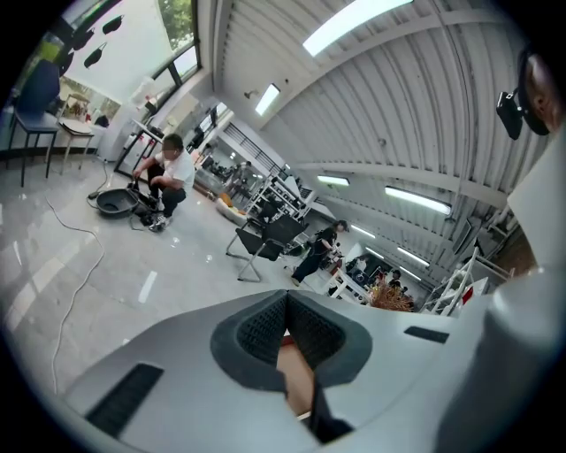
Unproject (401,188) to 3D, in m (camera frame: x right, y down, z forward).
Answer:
(2.443, -0.754, 2.235)

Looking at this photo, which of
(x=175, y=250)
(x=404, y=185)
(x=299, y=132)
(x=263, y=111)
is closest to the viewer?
(x=175, y=250)

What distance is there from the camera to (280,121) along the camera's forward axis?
9.803ft

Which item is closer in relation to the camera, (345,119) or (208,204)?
(345,119)

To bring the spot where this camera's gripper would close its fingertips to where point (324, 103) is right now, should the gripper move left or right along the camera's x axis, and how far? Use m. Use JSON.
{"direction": "right", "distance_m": 0.661}

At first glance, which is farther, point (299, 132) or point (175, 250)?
point (299, 132)

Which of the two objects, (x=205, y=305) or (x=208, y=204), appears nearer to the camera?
(x=205, y=305)

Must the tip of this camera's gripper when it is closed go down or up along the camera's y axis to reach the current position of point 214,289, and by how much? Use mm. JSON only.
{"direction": "down", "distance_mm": 557}

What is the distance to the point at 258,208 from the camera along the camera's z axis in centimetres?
451.8

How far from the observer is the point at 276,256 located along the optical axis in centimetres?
172.9

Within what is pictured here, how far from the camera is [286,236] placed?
5.721ft

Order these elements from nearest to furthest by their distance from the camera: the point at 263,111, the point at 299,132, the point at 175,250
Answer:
1. the point at 175,250
2. the point at 263,111
3. the point at 299,132

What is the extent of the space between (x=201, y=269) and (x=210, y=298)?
354mm

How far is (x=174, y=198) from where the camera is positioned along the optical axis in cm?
120.1

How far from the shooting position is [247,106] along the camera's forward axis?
114.14 inches

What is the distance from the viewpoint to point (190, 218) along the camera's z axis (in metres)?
1.889

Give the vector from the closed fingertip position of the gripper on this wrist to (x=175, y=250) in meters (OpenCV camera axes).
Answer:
(-1.101, 0.215, 0.996)

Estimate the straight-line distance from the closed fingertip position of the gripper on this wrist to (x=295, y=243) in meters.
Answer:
5.349

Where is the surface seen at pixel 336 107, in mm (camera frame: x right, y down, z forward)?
(856, -1948, 1737)

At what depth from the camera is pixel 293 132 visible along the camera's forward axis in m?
3.156

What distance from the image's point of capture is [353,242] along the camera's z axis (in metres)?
4.996

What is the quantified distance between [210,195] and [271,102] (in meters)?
2.826

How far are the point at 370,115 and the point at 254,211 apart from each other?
4.065m

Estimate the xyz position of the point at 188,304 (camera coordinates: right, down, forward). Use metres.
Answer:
(-0.699, 0.588, 0.762)

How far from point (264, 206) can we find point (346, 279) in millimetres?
3244

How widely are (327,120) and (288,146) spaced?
206.4 cm

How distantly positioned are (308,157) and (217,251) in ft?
12.232
